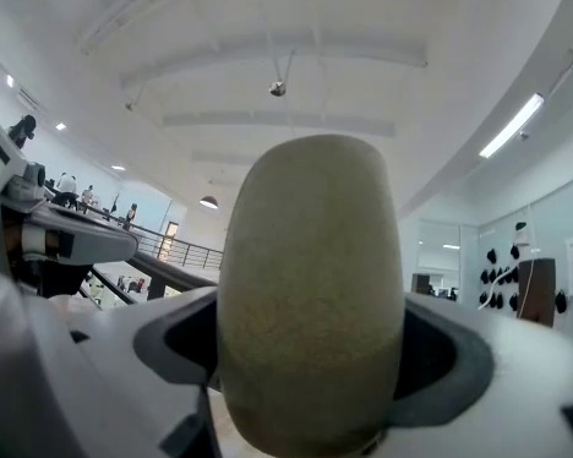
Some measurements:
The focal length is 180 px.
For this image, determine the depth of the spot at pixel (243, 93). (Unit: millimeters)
2498 millimeters

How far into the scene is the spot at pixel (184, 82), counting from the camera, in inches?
93.2 inches

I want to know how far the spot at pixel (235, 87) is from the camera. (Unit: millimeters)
2391 millimeters

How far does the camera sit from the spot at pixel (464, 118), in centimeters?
82.5 centimeters

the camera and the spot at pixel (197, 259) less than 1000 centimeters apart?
yes

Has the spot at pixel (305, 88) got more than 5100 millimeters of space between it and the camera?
no

